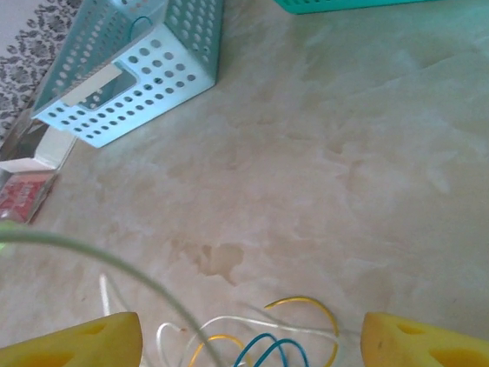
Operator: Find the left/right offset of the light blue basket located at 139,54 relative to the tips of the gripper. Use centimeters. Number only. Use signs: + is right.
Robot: -9.8
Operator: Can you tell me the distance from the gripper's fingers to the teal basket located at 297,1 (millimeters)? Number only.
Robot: 295
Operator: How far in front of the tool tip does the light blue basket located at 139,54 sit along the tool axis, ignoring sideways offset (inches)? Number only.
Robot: 10.2
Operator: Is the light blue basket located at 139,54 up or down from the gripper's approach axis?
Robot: up
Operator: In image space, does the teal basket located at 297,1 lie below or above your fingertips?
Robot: above
